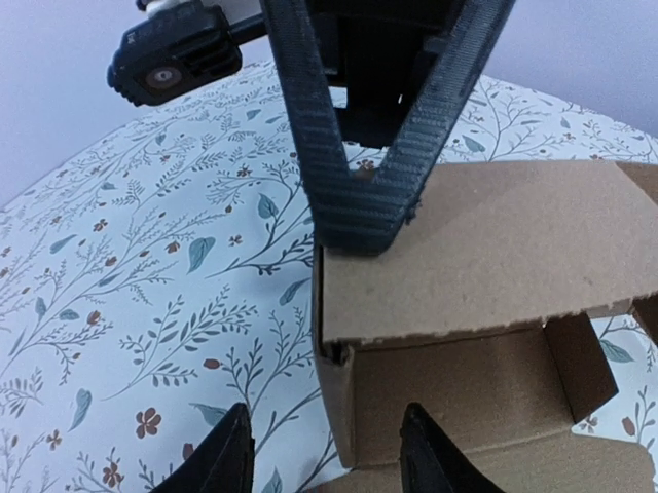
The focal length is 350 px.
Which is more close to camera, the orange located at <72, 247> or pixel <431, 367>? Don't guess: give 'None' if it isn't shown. None
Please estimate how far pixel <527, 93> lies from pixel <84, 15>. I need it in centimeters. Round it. 61
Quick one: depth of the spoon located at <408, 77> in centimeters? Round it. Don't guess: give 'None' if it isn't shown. None
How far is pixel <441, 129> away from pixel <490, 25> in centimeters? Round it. 3
